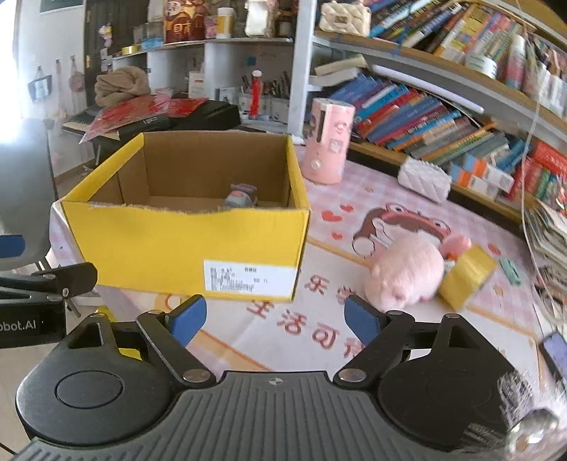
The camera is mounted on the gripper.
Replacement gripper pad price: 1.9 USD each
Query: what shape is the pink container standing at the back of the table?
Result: It's a cylinder.
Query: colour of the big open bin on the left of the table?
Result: Yellow outside, brown inside
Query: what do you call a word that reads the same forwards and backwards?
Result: It's called a palindrome.
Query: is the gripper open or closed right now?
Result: The gripper is open, with a gap between its two black fingers.
Query: how far away is the small yellow box located at (x=466, y=277) from the pink plush toy located at (x=408, y=271)
Report lengths in mm. Return JSON.
Result: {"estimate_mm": 84}
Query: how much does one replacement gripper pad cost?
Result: One replacement gripper pad costs 1.9 USD.
